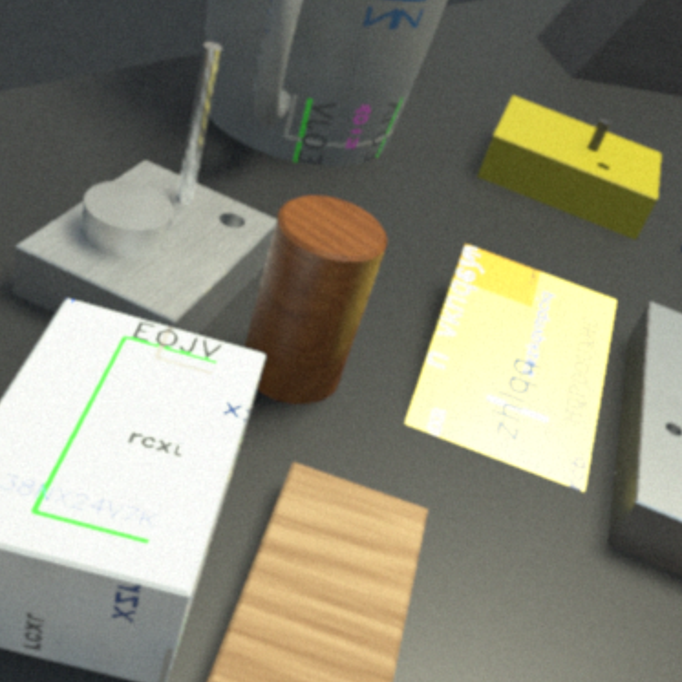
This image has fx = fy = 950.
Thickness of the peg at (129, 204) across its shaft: 0.026 m
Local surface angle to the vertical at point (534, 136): 90 deg
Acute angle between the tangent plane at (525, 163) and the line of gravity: 0 deg
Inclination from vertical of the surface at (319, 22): 3 deg
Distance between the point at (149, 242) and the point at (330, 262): 0.066 m
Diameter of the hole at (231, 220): 0.009 m
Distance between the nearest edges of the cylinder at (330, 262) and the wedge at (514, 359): 0.023 m
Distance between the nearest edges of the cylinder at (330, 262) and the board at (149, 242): 0.015 m
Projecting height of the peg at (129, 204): 0.011 m
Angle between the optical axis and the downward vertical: 53 deg
